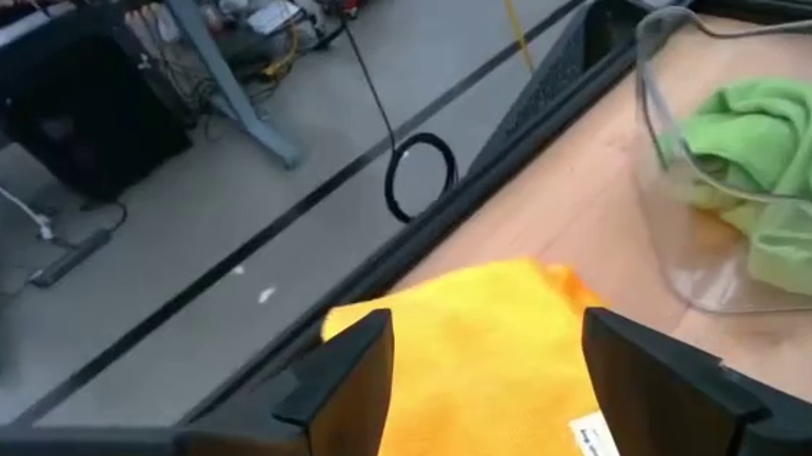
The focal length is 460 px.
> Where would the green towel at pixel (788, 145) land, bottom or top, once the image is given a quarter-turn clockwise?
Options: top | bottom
bottom
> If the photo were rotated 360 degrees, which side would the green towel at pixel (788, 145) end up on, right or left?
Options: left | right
right
